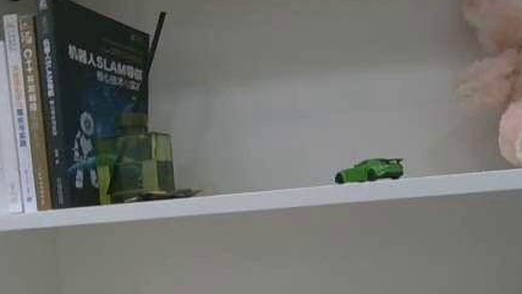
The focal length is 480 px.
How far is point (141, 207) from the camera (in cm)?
49.8
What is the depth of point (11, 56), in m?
0.577
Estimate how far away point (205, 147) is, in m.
0.732
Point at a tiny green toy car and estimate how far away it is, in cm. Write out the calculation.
Location: (373, 169)
Opposite edges: (339, 172), (403, 167)
Span in the image = √((403 - 339)² + (172 - 167)²) = 64 px
Actual span ≈ 7.0 cm
Depth = focal length · actual span / span in the image = 480 · 7.0 / 64 = 52.5 cm
